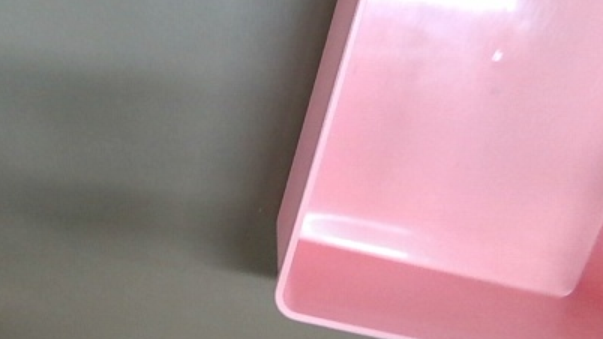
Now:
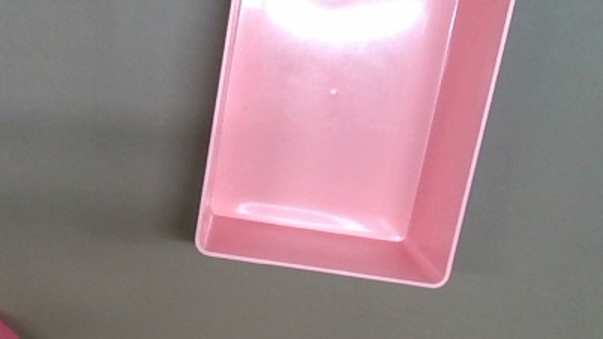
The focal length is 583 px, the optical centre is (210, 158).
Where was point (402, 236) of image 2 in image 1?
[570, 288]
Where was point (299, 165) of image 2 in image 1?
[427, 168]
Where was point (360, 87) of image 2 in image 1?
[542, 52]
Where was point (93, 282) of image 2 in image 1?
[88, 322]
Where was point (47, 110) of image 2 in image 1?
[34, 47]
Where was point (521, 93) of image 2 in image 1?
out of view
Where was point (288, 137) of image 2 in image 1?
[417, 122]
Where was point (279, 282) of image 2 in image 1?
out of view
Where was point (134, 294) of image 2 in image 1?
out of view
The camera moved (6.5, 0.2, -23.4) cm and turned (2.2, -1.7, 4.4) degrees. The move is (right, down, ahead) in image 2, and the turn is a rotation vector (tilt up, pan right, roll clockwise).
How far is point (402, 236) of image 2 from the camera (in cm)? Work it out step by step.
Match in image 1: (570, 288)
Lens distortion: small
With the camera's turn undone = (570, 288) rotated by (-2.2, 1.7, -4.4) degrees = (608, 285)
Parallax in x = 608 - 402 = 206 px
Pixels from centre = 608 - 210 = 398 px
Depth = (focal length × move right - pixels from centre × move ahead) / parallax = (583 × 6.5 - 398 × (-23.4)) / 206 = (3789.5 - (-9313.2)) / 206 = 13102.7 / 206 = 63.6 cm
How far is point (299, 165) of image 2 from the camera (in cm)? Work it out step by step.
Match in image 1: (427, 168)
Lens distortion: small
With the camera's turn undone = (427, 168) rotated by (-2.2, 1.7, -4.4) degrees = (448, 173)
Parallax in x = 448 - 299 = 149 px
Pixels from centre = 448 - 210 = 238 px
Depth = (focal length × move right - pixels from centre × move ahead) / parallax = (583 × 6.5 - 238 × (-23.4)) / 149 = (3789.5 - (-5569.2)) / 149 = 9358.7 / 149 = 62.8 cm
